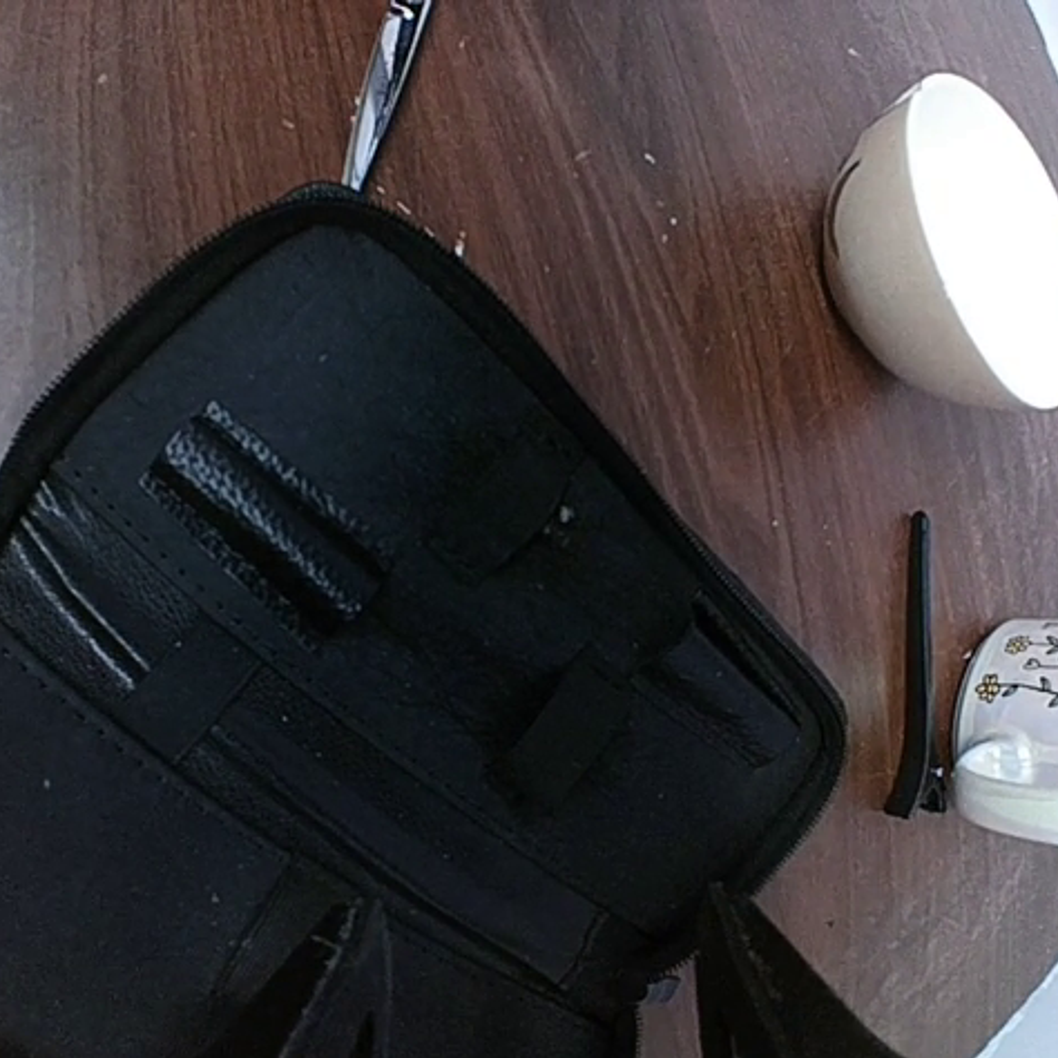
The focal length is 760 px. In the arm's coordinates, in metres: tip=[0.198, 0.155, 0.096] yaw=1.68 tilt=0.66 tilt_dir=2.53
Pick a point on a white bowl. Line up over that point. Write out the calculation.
White bowl: pixel (949, 246)
Going straight down, the gripper lands at: (383, 792)
Error right in the picture ≈ 0.142 m
Error up in the picture ≈ 0.138 m
Picture right, in the arm's axes = (cos(yaw), sin(yaw)) = (cos(1.68), sin(1.68)) = (-0.109, 0.994)
Picture up, in the arm's axes = (-sin(yaw), cos(yaw)) = (-0.994, -0.109)
Move = error right × picture right + error up × picture up = 0.142 × (-0.109, 0.994) + 0.138 × (-0.994, -0.109) = (-0.153, 0.126) m
Goal = tip + move = (0.198, 0.155) + (-0.153, 0.126) = (0.045, 0.281) m
Length of the move = √((-0.153)² + 0.126²) = 0.198 m
Lined up to begin with (within 0.02 m)? 0.198 ≥ 0.02, so no
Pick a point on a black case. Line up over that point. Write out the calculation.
Black case: pixel (320, 719)
Going straight down, the gripper lands at: (383, 792)
Error right in the picture ≈ -0.014 m
Error up in the picture ≈ 0.019 m
Picture right, in the arm's axes = (cos(yaw), sin(yaw)) = (cos(1.68), sin(1.68)) = (-0.109, 0.994)
Picture up, in the arm's axes = (-sin(yaw), cos(yaw)) = (-0.994, -0.109)
Move = error right × picture right + error up × picture up = -0.014 × (-0.109, 0.994) + 0.019 × (-0.994, -0.109) = (-0.017, -0.016) m
Goal = tip + move = (0.198, 0.155) + (-0.017, -0.016) = (0.181, 0.139) m
Length of the move = √((-0.017)² + (-0.016)²) = 0.023 m
Lined up to begin with (within 0.02 m)? 0.023 ≥ 0.02, so no
